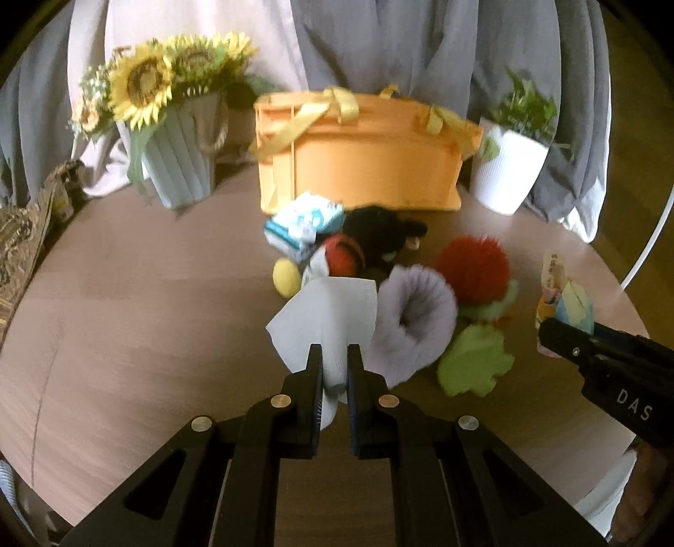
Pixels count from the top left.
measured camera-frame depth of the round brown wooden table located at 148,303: 21.2 cm
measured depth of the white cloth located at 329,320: 13.2 cm
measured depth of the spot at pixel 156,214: 32.5 cm
